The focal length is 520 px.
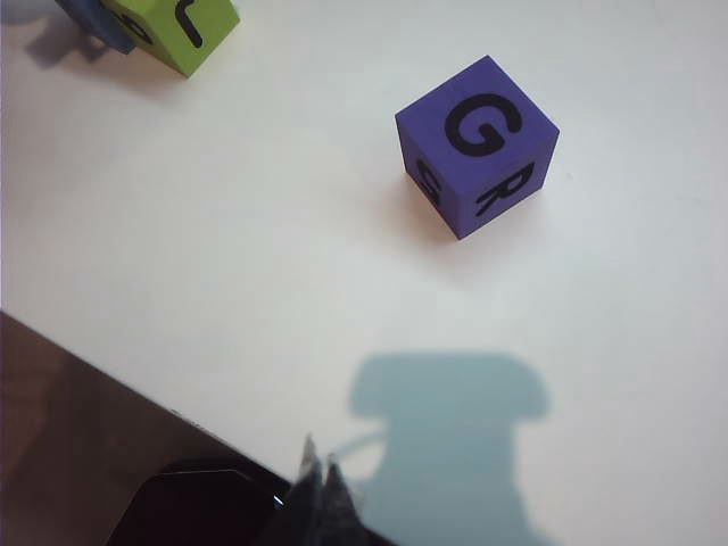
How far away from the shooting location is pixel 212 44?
0.318m

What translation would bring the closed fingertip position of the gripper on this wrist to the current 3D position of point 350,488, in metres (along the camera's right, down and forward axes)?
(0.000, 0.058, 0.132)

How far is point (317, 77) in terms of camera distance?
11.92 inches

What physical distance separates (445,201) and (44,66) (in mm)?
289

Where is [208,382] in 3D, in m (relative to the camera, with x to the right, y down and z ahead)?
(-0.079, 0.055, 0.254)

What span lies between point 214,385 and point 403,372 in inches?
3.65

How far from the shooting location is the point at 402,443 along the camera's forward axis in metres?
0.231

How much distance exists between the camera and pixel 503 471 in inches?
8.69

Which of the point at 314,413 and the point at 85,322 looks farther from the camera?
the point at 85,322

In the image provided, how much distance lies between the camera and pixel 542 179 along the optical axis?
248 mm

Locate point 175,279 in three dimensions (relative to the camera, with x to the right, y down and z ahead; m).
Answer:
(-0.104, 0.004, 0.276)

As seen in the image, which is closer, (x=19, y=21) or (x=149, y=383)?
(x=149, y=383)

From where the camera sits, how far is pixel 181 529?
817 mm

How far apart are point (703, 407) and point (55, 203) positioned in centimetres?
34.9

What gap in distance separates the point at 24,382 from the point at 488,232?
3.861 ft

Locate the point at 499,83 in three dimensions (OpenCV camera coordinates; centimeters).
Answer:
(5.6, -8.1, 22.4)

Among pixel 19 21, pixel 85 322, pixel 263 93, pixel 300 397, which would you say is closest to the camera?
pixel 300 397

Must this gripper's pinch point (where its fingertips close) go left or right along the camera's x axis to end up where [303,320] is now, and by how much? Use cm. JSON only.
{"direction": "left", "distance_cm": 2.5}

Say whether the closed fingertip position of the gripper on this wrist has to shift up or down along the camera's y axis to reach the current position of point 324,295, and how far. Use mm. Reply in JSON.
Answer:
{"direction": "up", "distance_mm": 25}

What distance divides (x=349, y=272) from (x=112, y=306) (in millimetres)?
129

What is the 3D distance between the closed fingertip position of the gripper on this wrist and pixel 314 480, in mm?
6

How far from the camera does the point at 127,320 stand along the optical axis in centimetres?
27.2

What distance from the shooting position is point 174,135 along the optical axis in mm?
306

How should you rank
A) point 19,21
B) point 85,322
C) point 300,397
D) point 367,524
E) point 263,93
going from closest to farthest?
point 367,524 < point 300,397 < point 85,322 < point 263,93 < point 19,21

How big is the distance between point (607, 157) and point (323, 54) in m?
0.170

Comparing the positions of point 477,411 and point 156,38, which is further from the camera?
point 156,38

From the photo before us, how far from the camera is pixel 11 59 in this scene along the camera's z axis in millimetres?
350
